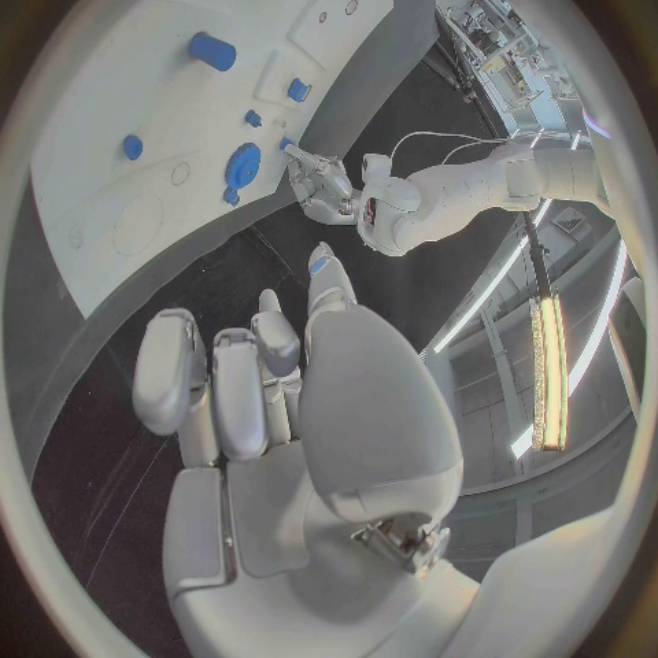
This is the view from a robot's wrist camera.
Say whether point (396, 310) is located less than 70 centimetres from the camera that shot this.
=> no
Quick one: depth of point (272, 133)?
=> That's 21.7 centimetres.
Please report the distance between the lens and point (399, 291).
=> It's 110.4 centimetres away.
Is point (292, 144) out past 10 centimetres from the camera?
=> yes
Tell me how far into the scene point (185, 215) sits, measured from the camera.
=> The camera is 18.6 centimetres from point (185, 215).
